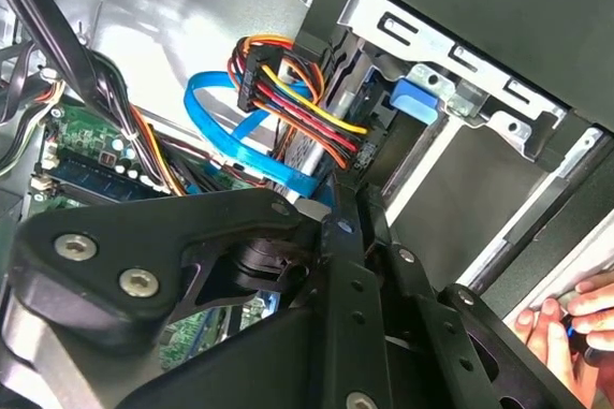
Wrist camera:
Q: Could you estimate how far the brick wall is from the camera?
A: I don't see a brick wall.
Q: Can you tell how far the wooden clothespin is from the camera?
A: I can't tell, because I don't see any wooden clothespin.
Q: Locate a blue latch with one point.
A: (420, 97)
